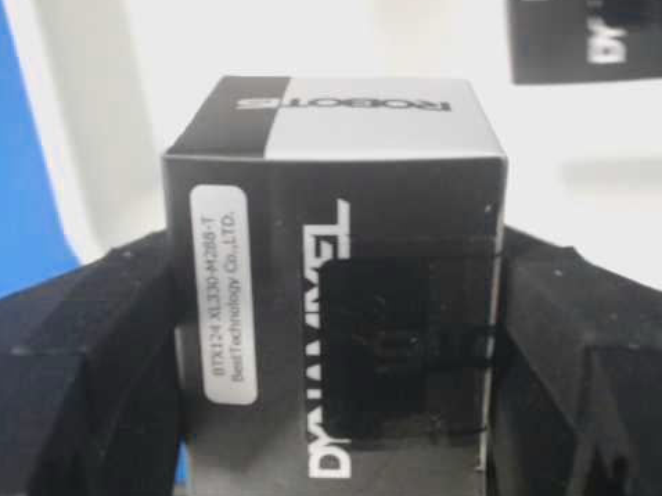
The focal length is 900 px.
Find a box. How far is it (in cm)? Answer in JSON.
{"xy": [333, 205], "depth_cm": 11.8}
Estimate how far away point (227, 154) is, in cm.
11.7
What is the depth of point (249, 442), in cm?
13.6
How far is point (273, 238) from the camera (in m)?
0.121
